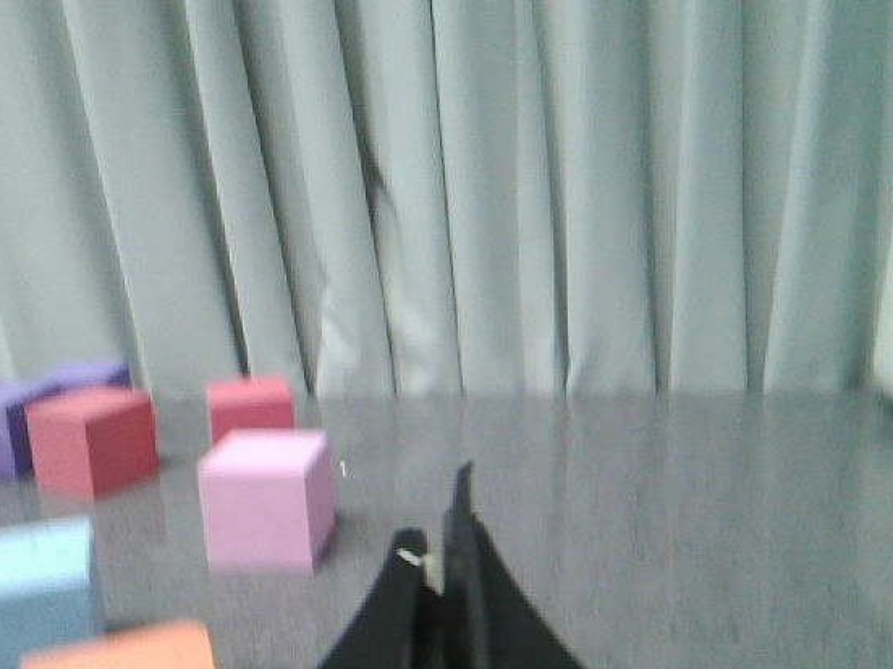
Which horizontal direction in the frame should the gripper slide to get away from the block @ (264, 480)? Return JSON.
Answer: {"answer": "right"}
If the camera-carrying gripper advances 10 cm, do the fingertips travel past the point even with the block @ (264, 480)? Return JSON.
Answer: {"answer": false}
